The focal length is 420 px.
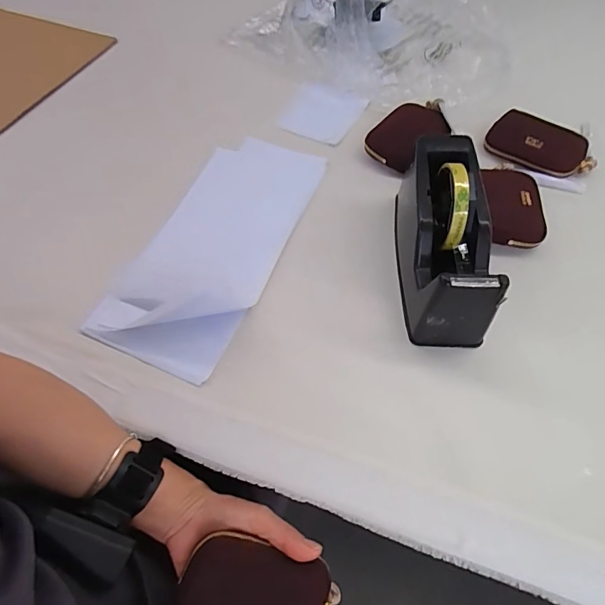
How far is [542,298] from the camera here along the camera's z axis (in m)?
0.439

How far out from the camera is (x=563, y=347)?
1.352 feet

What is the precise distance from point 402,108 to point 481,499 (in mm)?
477

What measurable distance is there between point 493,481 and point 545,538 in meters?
0.050

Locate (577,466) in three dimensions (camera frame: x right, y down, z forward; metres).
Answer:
(0.227, 0.136, 0.347)

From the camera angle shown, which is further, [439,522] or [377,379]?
[377,379]

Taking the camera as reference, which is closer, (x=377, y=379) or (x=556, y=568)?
(x=556, y=568)

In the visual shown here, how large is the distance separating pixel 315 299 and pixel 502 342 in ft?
0.620

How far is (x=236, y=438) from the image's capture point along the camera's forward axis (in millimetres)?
361

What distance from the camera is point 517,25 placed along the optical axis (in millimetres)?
670

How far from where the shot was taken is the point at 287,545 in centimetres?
33.0

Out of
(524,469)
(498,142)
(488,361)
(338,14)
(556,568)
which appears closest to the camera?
(556,568)

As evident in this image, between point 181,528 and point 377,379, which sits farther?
point 377,379

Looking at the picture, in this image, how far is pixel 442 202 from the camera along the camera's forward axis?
40.0cm

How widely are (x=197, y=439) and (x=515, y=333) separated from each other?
12.52 inches

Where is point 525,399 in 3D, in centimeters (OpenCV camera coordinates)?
(20.2, 8.8, 38.0)

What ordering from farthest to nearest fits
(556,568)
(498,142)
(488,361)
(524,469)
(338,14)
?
(338,14) > (498,142) > (488,361) > (524,469) > (556,568)

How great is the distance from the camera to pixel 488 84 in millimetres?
615

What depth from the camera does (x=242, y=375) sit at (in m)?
0.396

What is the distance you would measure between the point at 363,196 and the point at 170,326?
276mm

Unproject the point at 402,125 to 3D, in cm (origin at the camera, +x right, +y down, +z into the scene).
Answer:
(12.7, -22.6, 53.7)

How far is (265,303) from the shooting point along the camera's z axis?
17.02 inches
